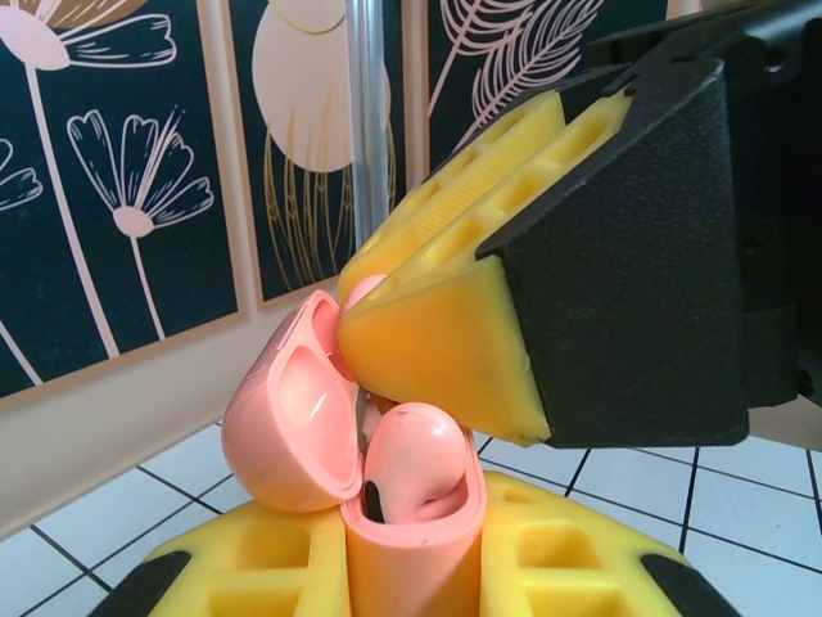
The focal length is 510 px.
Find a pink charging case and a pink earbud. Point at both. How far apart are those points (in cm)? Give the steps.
Pink charging case: at (411, 540), depth ≈ 6.6 cm
Pink earbud: at (418, 463), depth ≈ 7.1 cm
Difference across the image ≈ 0.8 cm
Depth difference = 7.1 - 6.6 = 0.5 cm
Distance = sqrt(difference across the image^2 + depth difference^2) = sqrt(0.8^2 + 0.5^2) = 0.9 cm
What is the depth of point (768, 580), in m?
0.383
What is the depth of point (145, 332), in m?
0.555
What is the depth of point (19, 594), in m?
0.386
